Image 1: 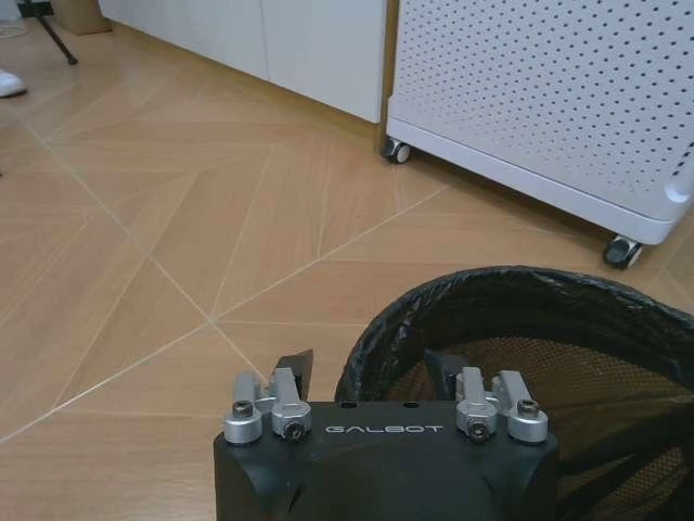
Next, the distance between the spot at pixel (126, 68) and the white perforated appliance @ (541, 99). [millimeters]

1371 mm

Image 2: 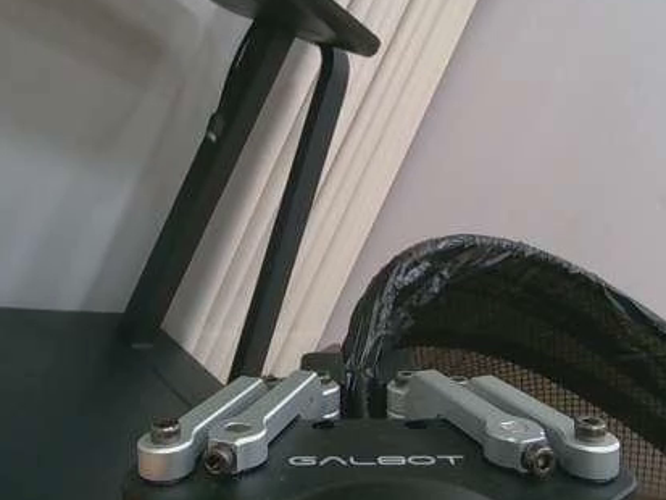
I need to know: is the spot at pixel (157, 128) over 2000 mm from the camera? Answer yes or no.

no

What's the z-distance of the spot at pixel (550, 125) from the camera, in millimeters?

1116 mm

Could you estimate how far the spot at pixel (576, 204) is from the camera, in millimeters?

1082 mm

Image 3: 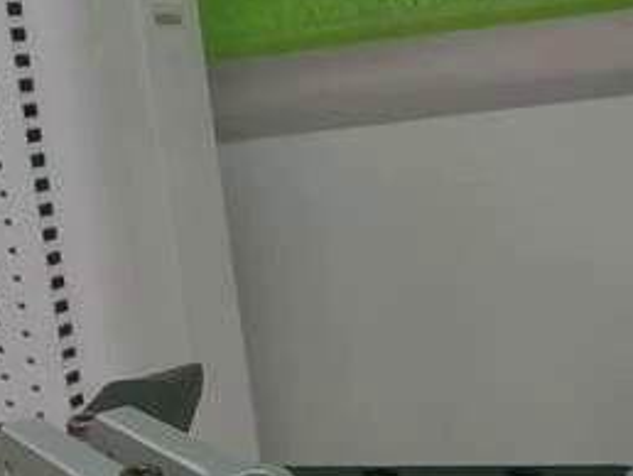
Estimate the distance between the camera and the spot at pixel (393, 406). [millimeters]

1056 mm

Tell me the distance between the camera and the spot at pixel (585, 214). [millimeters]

980 mm

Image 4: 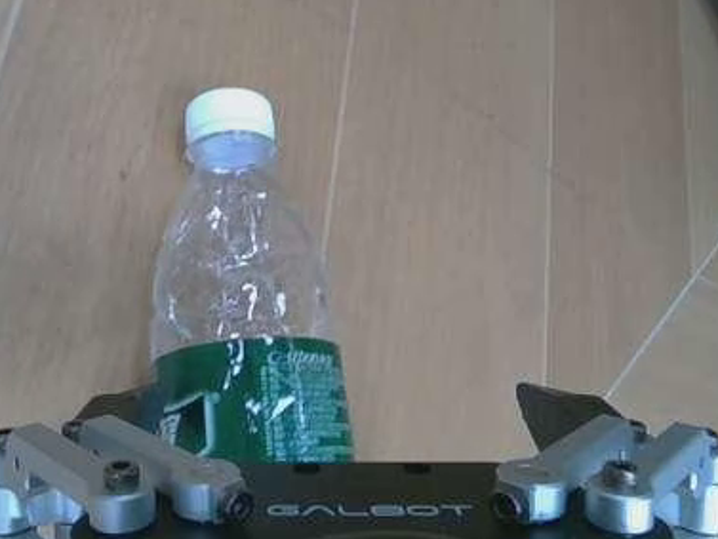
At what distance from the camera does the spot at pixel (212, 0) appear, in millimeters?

304 mm

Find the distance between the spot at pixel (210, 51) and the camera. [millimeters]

300 mm

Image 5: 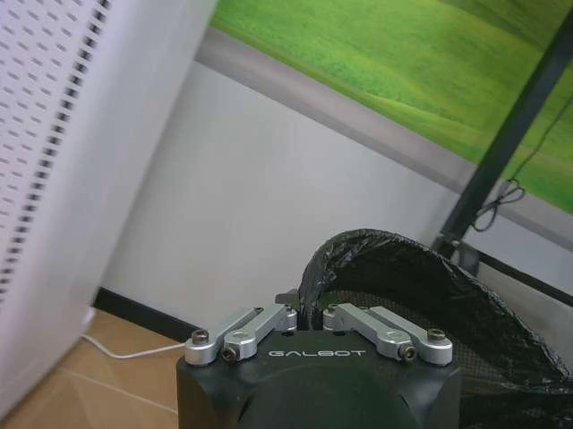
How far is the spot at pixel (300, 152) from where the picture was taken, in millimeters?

838 mm

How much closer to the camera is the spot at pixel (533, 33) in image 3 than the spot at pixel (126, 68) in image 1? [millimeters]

491 mm

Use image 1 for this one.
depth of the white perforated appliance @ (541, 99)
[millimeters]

662 mm

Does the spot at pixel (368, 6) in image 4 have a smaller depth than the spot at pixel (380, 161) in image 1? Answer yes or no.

yes

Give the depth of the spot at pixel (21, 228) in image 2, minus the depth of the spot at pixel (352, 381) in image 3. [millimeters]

-219 mm

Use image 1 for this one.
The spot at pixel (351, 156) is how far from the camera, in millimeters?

974 mm

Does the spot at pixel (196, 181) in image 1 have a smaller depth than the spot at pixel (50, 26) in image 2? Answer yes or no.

no

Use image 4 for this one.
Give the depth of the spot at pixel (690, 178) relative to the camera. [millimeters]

513 mm

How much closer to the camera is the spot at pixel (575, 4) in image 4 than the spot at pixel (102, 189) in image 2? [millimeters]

438 mm

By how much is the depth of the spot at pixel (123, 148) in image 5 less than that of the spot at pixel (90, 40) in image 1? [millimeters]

1223 mm

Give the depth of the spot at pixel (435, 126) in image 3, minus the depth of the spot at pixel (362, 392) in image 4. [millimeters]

666 mm

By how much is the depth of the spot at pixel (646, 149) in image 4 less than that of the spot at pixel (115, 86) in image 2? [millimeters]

357 mm

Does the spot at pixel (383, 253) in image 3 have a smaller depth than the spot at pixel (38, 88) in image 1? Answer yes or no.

yes

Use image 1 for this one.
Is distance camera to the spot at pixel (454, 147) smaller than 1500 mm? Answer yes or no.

yes

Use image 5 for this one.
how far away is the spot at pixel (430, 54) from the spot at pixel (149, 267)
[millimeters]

849 mm

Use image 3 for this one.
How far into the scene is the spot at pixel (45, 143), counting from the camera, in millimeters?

547 mm

